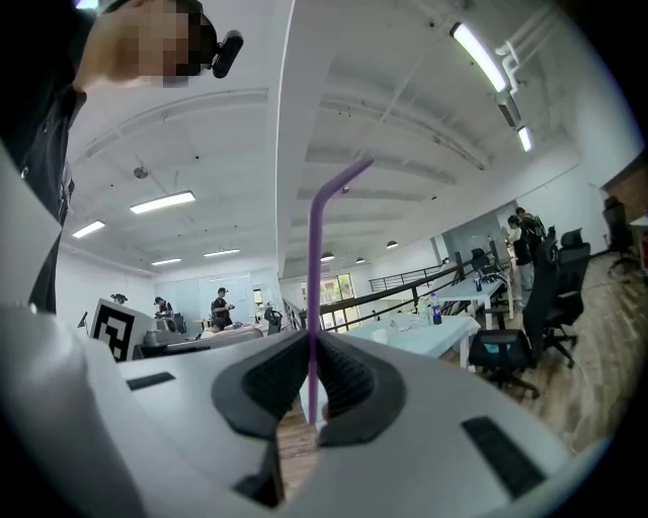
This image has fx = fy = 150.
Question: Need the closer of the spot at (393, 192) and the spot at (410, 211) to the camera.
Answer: the spot at (393, 192)

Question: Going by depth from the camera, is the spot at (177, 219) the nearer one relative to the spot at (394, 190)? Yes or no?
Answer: yes

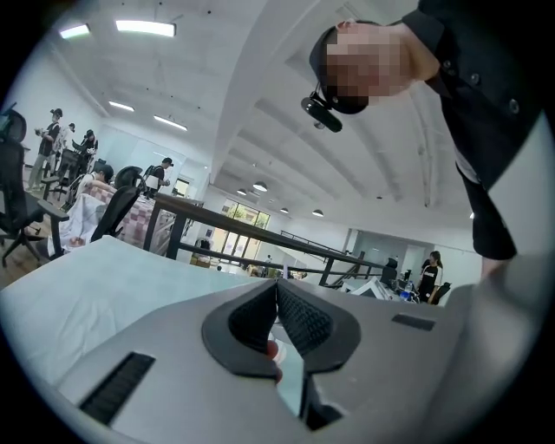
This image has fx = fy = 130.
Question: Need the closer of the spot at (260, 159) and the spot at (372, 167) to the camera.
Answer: the spot at (372, 167)

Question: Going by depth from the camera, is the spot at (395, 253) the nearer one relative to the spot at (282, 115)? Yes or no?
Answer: no

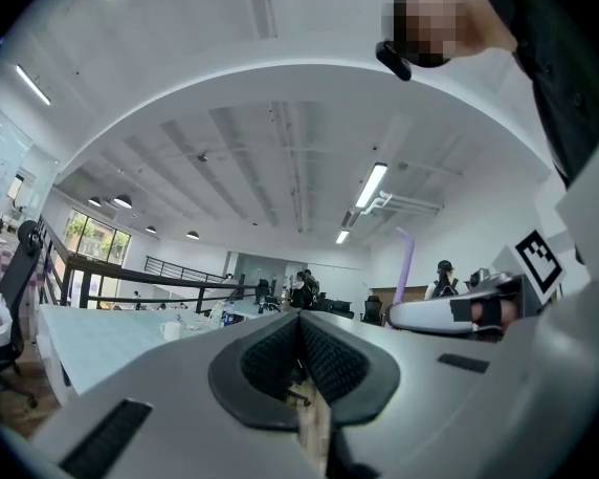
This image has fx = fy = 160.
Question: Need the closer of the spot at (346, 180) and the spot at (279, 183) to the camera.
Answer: the spot at (346, 180)

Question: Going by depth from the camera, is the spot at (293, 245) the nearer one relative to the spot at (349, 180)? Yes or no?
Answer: no

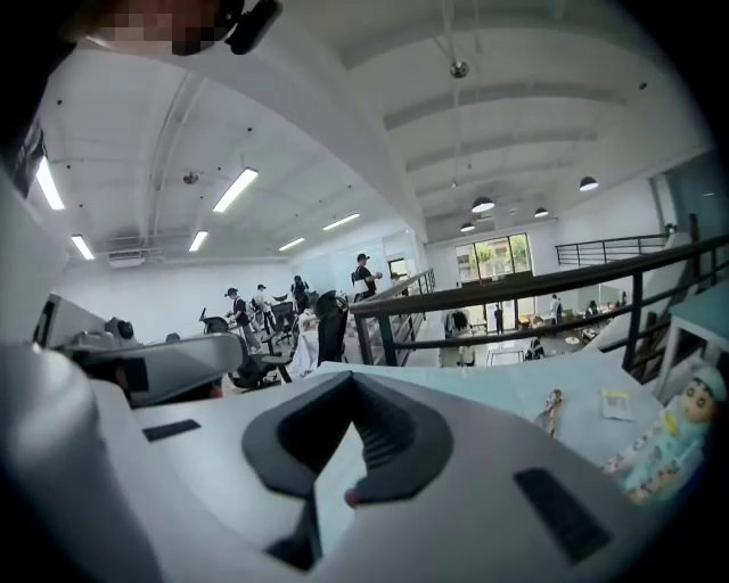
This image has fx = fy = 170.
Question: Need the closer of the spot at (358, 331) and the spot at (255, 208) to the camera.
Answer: the spot at (358, 331)

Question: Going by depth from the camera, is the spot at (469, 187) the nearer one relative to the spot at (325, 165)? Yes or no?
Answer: no

